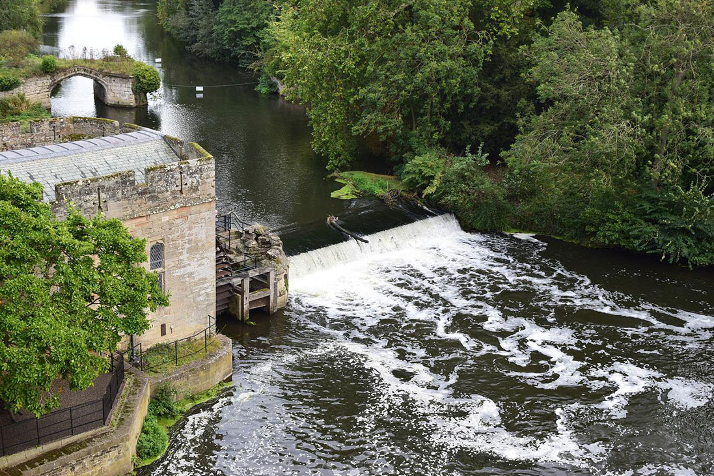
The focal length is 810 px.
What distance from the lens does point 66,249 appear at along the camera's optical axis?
20769 millimetres

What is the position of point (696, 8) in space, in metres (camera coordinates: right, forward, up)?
(16.29, 38.96, 10.99)

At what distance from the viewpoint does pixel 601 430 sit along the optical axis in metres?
26.9

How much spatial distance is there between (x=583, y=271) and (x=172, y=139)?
21823 mm

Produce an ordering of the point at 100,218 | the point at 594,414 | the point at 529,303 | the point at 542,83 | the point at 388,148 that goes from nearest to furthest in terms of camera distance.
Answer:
the point at 100,218 < the point at 594,414 < the point at 529,303 < the point at 542,83 < the point at 388,148

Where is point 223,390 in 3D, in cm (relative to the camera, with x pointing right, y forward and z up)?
(-459, 2796, -524)

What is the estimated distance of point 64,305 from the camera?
20737mm

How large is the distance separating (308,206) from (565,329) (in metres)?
17.4

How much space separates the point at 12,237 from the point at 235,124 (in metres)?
43.6

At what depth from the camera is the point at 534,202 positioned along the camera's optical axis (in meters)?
45.7

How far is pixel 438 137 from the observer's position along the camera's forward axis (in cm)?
4922

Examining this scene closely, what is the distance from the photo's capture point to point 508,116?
5012 cm

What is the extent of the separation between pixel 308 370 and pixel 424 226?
16.3 metres

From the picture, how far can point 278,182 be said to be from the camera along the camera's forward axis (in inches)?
1944

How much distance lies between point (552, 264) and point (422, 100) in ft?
47.6

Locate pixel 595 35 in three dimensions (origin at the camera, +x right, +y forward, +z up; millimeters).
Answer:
(12229, 41714, 10391)

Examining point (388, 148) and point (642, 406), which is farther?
point (388, 148)

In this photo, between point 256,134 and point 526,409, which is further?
point 256,134

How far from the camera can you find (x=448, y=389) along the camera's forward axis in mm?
29030

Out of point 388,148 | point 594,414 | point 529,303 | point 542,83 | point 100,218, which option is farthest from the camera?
point 388,148

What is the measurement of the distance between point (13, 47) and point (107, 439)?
178 ft

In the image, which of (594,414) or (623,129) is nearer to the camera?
(594,414)

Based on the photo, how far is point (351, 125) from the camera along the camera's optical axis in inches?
2041
